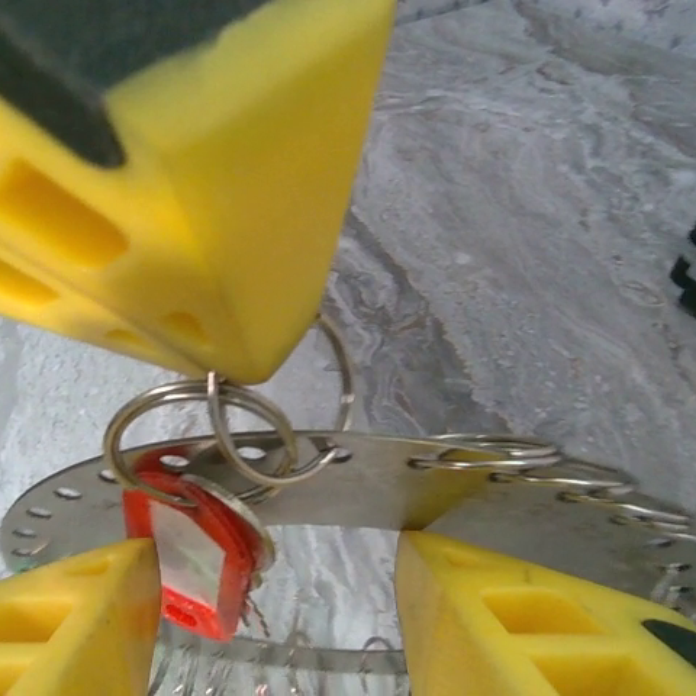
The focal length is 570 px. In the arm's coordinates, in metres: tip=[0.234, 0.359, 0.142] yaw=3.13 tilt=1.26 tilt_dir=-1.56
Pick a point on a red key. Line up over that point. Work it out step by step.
Red key: at (206, 560)
Spot straight below the gripper: (278, 563)
Offset right in the picture ≈ -0.011 m
Offset up in the picture ≈ -0.001 m
Picture right, in the arm's axes = (cos(yaw), sin(yaw)) = (cos(3.13), sin(3.13)) = (-1.000, 0.012)
Picture up, in the arm's axes = (-sin(yaw), cos(yaw)) = (-0.012, -1.000)
Move = offset right × picture right + offset up × picture up = -0.011 × (-1.000, 0.012) + (-0.001) × (-0.012, -1.000) = (0.011, 0.001) m
Goal = tip + move = (0.234, 0.359) + (0.011, 0.001) = (0.245, 0.360) m
Length of the move = √(0.011² + 0.001²) = 0.011 m
Lined up already (within 0.02 m)? 0.011 < 0.02, so yes
